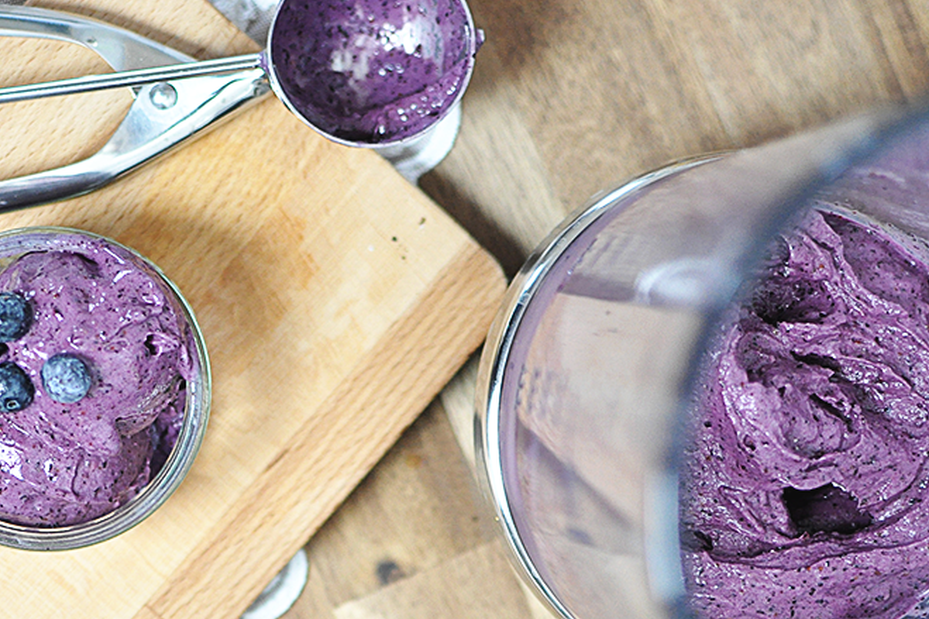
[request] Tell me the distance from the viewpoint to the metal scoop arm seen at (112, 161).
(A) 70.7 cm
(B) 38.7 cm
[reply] B
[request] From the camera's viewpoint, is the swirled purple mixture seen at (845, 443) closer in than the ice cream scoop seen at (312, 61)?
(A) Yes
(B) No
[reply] A
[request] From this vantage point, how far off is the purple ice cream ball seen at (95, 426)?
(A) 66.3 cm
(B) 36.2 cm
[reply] B
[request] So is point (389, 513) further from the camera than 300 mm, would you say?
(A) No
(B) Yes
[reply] B
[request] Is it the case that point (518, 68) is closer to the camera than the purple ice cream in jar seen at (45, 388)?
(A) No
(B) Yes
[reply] A
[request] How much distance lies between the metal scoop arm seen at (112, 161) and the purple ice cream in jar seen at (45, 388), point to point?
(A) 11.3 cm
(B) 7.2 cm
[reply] B
